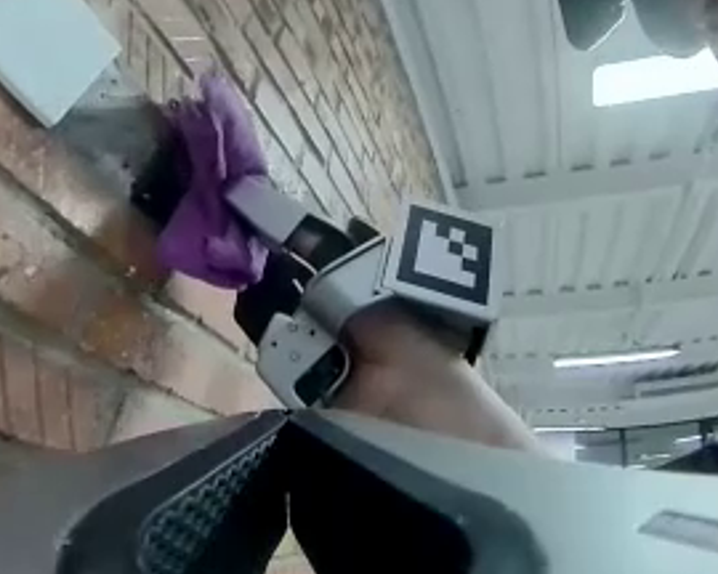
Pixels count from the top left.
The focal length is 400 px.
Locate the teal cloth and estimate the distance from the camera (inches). I can't find the teal cloth in this picture.
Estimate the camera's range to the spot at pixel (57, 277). 7.8 inches
